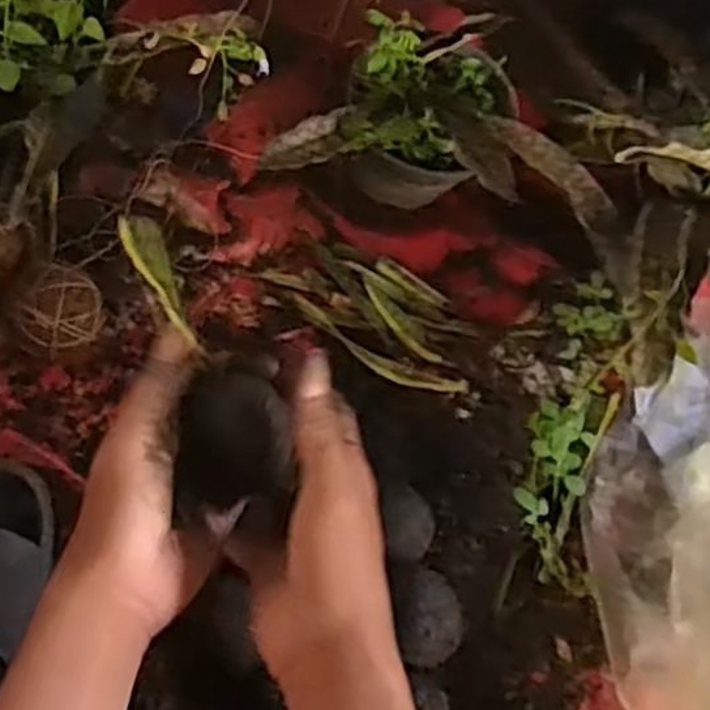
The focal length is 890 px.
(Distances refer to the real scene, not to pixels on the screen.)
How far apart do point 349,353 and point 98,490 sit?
37.0 cm

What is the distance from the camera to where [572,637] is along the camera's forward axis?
70.4cm

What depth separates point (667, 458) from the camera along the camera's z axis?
2.449ft

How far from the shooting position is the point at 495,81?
72.1 cm

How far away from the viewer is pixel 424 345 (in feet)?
2.44

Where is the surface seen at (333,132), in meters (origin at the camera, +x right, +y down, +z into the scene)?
(-0.016, -0.163, 0.641)

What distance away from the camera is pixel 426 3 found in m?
0.84

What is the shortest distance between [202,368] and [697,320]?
1.576ft

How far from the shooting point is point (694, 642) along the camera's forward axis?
0.65 metres

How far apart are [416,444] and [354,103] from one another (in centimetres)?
26.4

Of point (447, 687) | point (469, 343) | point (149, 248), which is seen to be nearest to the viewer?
point (149, 248)

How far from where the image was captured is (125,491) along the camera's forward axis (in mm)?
374

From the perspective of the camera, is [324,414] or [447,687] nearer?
[324,414]

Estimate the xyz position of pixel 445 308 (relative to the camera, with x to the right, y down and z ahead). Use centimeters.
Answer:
(7.0, -4.1, 74.8)

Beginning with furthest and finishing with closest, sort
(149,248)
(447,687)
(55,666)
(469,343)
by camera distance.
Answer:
(469,343)
(447,687)
(149,248)
(55,666)

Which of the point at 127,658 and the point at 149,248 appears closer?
the point at 127,658

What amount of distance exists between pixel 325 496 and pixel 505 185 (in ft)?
1.04

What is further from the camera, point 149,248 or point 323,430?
point 149,248

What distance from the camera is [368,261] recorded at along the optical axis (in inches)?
29.13

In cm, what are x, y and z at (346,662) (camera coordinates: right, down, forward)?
(-0.6, 11.4, 36.6)

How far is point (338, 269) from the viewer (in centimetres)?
71.8

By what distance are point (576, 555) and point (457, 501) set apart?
101mm

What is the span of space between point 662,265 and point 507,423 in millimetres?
166
